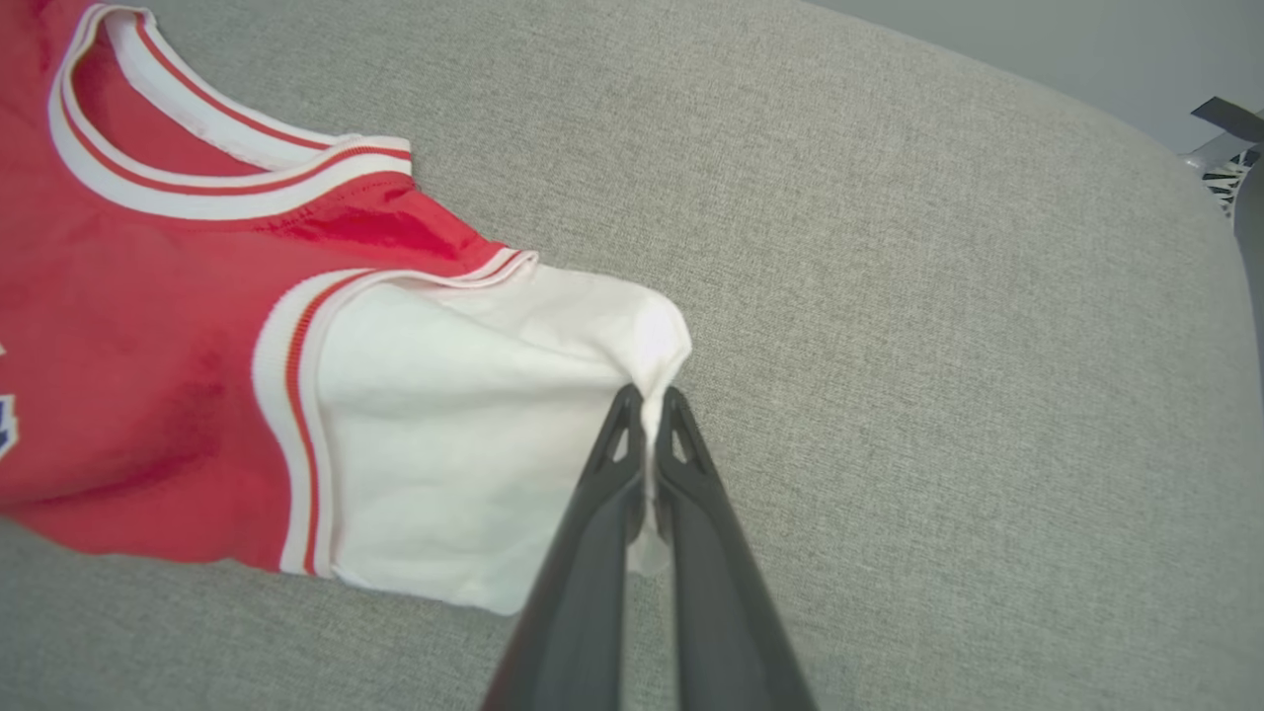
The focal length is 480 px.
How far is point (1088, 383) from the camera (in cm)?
19.6
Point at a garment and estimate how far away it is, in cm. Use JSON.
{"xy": [149, 346], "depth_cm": 14.6}
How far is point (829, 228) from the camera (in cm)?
20.1
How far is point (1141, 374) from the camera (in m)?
0.201
